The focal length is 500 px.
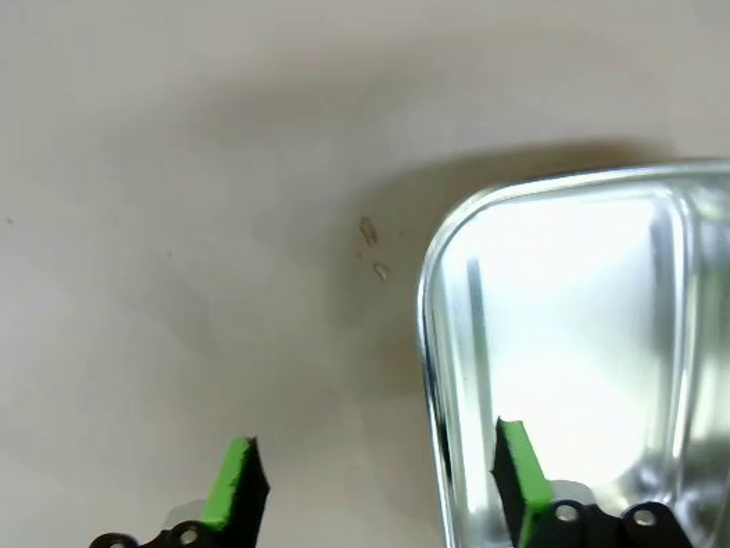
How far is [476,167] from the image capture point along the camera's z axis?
16.8 centimetres

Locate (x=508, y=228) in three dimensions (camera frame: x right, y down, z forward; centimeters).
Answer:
(5.1, -1.6, 17.3)

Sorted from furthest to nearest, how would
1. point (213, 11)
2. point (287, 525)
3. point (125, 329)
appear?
1. point (287, 525)
2. point (125, 329)
3. point (213, 11)

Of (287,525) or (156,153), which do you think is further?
(287,525)

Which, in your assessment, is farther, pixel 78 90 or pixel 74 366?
pixel 74 366

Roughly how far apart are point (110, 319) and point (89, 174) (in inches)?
2.23

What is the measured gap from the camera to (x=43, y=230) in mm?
170

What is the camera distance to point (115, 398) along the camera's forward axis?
7.32 inches

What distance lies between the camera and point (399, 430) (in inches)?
7.46

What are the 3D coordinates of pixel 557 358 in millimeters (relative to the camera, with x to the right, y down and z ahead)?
(75, 32, 184)

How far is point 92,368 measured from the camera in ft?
0.601

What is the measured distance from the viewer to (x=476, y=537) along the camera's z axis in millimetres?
204

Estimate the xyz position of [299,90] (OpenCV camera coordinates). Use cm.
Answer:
(-2.2, -6.2, 16.2)

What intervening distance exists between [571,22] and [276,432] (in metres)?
0.191

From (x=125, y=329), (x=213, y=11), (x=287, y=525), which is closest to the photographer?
(x=213, y=11)

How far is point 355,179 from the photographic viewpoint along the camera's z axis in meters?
0.169

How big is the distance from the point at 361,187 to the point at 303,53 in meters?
0.051

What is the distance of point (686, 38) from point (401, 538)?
9.64 inches

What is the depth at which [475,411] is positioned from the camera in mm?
188

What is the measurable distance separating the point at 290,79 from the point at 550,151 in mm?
93

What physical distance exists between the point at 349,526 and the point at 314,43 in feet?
0.633

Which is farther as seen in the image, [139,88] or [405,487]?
[405,487]

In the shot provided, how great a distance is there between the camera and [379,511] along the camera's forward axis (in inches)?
7.81
